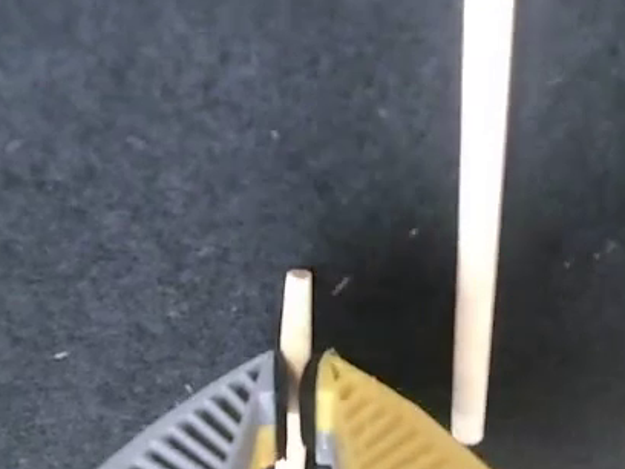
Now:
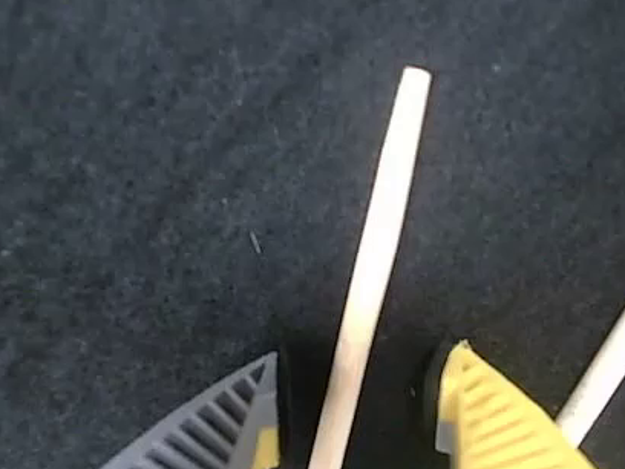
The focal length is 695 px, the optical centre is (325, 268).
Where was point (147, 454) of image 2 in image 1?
on the gripper
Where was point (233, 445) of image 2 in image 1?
on the gripper
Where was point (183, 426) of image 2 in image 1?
on the gripper
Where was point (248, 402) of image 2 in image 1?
on the gripper
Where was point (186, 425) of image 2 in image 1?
on the gripper
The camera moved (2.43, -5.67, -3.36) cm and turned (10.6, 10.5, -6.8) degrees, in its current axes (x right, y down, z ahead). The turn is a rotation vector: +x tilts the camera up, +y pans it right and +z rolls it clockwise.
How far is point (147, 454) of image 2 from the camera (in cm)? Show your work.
Same point in image 1: it moves with the camera, so can't triangulate
Estimated depth ≈ 9.8 cm
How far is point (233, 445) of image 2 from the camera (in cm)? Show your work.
Same point in image 1: it moves with the camera, so can't triangulate
Estimated depth ≈ 10.2 cm
